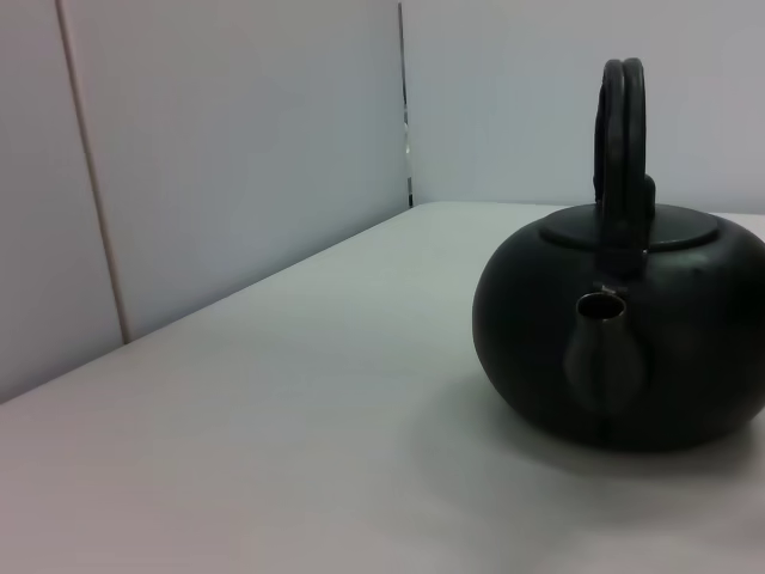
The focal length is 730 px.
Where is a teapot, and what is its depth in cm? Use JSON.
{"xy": [622, 329], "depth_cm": 22.8}
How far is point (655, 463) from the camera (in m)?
0.297
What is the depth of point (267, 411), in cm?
36.9
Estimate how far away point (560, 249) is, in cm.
29.8
